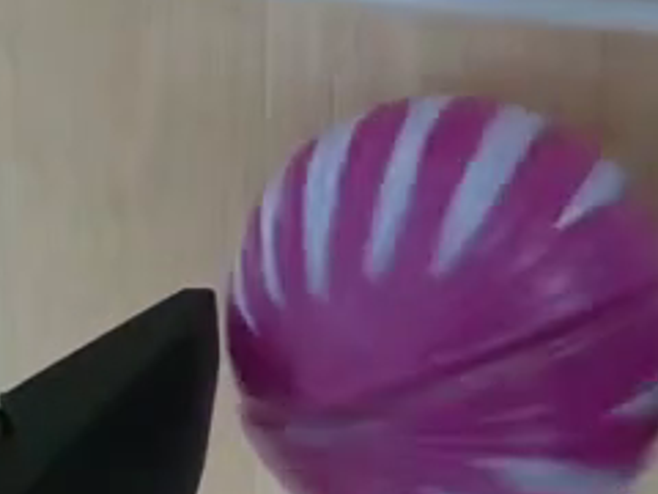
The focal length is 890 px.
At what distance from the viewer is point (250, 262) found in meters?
0.100

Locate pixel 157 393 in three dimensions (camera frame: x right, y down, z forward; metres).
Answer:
(-0.016, 0.014, 0.087)

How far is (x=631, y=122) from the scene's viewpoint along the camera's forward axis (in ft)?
0.379

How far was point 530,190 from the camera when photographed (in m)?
0.090

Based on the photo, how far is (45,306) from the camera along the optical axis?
150 mm

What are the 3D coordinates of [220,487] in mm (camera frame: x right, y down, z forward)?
(-18, 40, 152)

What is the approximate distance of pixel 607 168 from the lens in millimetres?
95

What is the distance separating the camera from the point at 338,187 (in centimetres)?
9.4

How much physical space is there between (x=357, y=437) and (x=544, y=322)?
2.3 centimetres

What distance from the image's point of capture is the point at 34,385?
0.265ft

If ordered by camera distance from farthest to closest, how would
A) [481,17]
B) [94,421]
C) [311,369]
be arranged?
[481,17] > [311,369] > [94,421]

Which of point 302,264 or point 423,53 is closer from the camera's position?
point 302,264

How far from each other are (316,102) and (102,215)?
0.040m

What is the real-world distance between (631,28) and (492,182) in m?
0.038

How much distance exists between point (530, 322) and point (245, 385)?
0.033 m

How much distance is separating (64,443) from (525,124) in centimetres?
5.5

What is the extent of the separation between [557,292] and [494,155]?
0.051 feet

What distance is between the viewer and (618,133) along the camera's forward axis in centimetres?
11.7

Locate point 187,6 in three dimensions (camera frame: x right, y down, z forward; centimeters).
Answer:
(-2.0, -3.5, 12.8)

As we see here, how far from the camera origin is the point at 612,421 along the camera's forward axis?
0.301 ft

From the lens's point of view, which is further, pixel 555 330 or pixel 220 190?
pixel 220 190

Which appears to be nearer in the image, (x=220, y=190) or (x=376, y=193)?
(x=376, y=193)

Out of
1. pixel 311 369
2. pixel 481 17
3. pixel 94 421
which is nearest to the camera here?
pixel 94 421
